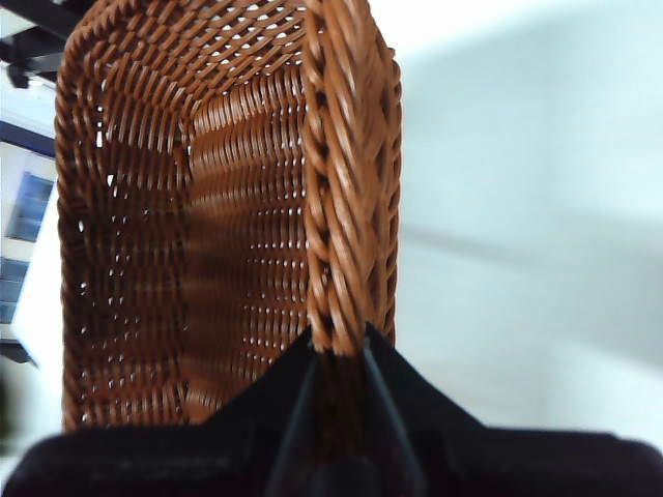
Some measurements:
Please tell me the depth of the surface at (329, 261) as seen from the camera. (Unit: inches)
4.4 inches
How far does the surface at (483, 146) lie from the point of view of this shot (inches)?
12.1 inches
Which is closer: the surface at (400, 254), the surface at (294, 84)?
the surface at (294, 84)
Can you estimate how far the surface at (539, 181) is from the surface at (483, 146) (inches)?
1.8 inches
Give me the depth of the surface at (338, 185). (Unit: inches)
4.3 inches
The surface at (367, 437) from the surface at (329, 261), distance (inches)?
1.7 inches
